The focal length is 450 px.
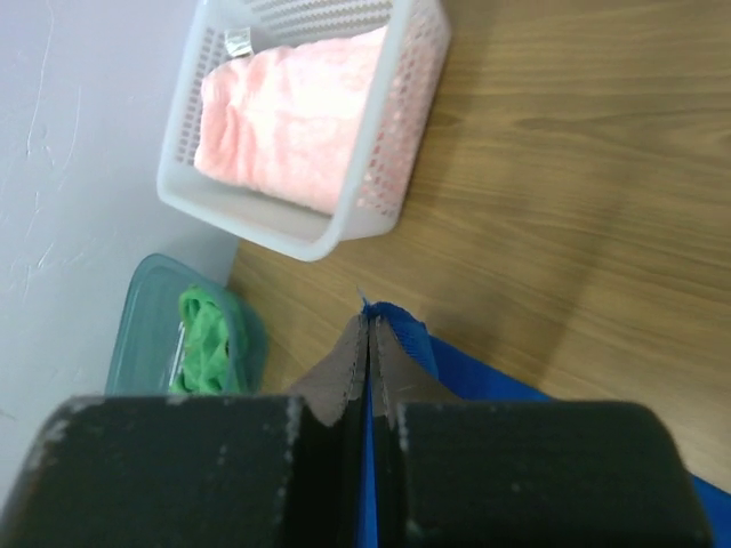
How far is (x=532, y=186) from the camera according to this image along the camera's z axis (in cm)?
33.6

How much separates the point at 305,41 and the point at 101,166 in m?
0.281

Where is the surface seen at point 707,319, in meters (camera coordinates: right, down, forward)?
(0.192, 0.026, 0.256)

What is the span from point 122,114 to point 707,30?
0.545m

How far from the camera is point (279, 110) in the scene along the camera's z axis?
0.476 m

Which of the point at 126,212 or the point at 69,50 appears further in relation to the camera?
the point at 126,212

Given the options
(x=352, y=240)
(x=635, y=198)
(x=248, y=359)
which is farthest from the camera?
(x=248, y=359)

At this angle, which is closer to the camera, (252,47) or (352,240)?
(352,240)

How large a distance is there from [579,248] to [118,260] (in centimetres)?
52.6

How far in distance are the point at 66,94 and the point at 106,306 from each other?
252 mm

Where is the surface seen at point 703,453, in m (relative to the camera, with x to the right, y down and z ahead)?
(0.184, 0.100, 0.249)

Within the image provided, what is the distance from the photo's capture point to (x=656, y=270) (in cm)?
27.6

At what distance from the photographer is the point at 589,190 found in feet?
1.011

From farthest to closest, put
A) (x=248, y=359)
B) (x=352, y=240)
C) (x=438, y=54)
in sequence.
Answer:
(x=248, y=359), (x=352, y=240), (x=438, y=54)

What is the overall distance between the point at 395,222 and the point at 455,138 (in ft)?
0.291

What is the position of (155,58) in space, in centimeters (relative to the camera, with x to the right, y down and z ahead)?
(-25.1, -24.9, 51.1)

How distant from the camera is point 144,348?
0.593 metres

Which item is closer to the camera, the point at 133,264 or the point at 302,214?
the point at 302,214

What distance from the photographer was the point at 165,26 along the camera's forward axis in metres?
0.506

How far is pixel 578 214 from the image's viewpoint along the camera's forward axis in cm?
31.1

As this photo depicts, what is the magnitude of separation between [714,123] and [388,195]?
224mm

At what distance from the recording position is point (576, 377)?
299mm

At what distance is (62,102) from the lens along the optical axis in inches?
18.33
